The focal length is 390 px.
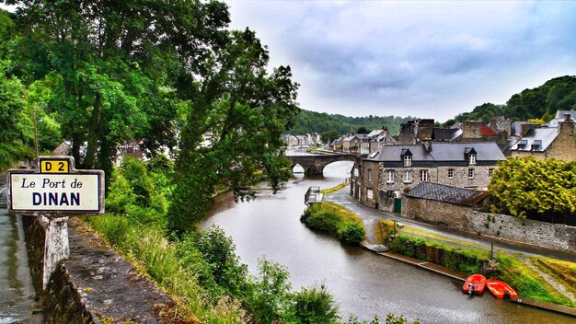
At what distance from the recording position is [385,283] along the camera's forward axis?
22562 mm

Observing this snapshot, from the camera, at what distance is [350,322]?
15039 mm

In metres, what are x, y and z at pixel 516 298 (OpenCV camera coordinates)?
(11.75, 7.02, 20.09)

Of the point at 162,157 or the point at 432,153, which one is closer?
the point at 162,157

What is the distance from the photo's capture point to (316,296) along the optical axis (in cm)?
1230

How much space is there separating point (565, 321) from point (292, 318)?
1459cm

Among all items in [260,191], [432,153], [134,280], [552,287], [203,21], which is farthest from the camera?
[260,191]

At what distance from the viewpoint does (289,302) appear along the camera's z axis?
11852 millimetres

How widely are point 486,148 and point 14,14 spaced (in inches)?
1546

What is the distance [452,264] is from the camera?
24156 millimetres

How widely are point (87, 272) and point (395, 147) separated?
115 feet

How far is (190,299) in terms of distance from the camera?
20.2 feet

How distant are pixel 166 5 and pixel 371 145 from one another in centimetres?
3320

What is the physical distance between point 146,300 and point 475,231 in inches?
1116

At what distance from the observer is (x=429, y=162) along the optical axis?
37375mm

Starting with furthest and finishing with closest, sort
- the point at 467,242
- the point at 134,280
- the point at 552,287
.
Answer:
the point at 467,242, the point at 552,287, the point at 134,280

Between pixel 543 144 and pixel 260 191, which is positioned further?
pixel 260 191

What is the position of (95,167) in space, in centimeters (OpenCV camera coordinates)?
(-789, 24, 1600)

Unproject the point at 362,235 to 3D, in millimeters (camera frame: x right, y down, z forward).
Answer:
(5653, 5515, 29469)

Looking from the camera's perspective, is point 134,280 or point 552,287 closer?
point 134,280

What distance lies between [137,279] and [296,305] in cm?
791

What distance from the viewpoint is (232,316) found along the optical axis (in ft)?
21.1

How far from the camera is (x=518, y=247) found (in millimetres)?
24750
